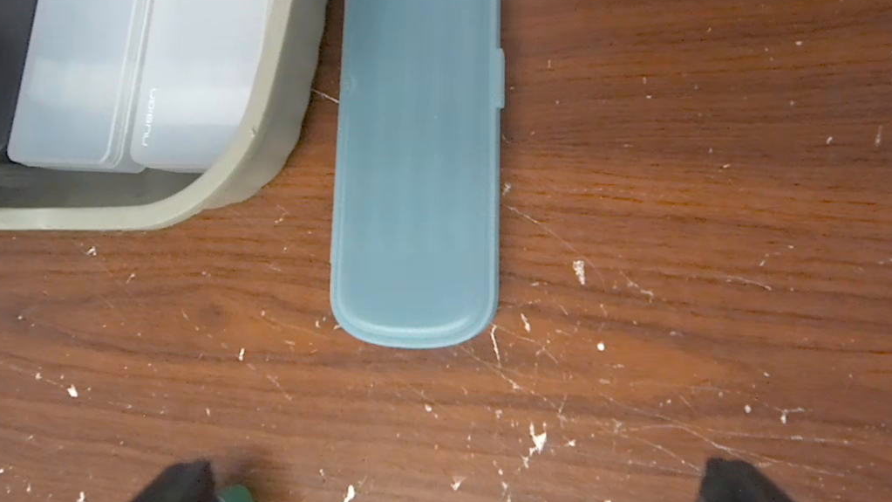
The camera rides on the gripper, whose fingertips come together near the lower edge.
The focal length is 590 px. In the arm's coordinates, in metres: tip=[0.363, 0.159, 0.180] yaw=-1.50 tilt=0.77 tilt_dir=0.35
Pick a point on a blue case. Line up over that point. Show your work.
Blue case: pixel (415, 217)
Going straight down, the gripper lands at: (528, 402)
Gap right in the picture ≈ -0.042 m
Gap up in the picture ≈ 0.071 m
Picture right, in the arm's axes = (cos(yaw), sin(yaw)) = (cos(-1.50), sin(-1.50)) = (0.071, -0.997)
Picture up, in the arm's axes = (-sin(yaw), cos(yaw)) = (0.997, 0.071)
Move = gap right * picture right + gap up * picture up = -0.042 * (0.071, -0.997) + 0.071 * (0.997, 0.071) = (0.068, 0.047) m
Target = tip + move = (0.363, 0.159) + (0.068, 0.047) = (0.431, 0.206) m
Distance to move = sqrt(0.068^2 + 0.047^2) = 0.083 m
Lined up to begin with (within 0.02 m)? 0.083 >= 0.02, so no
